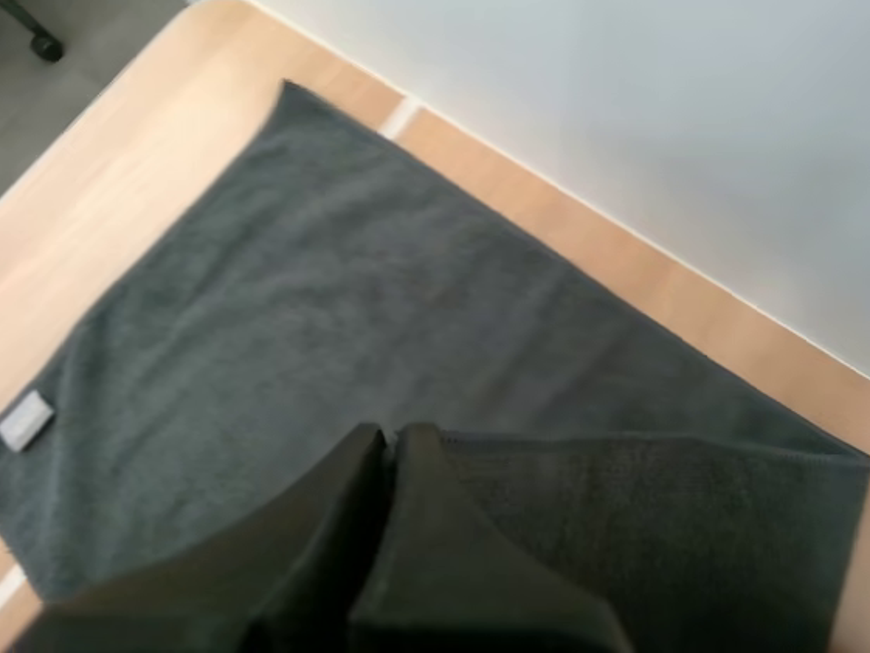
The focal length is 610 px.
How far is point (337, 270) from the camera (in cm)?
37.3
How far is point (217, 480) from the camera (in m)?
0.347
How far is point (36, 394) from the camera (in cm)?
38.3
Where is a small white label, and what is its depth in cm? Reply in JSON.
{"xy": [25, 418], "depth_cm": 37.9}
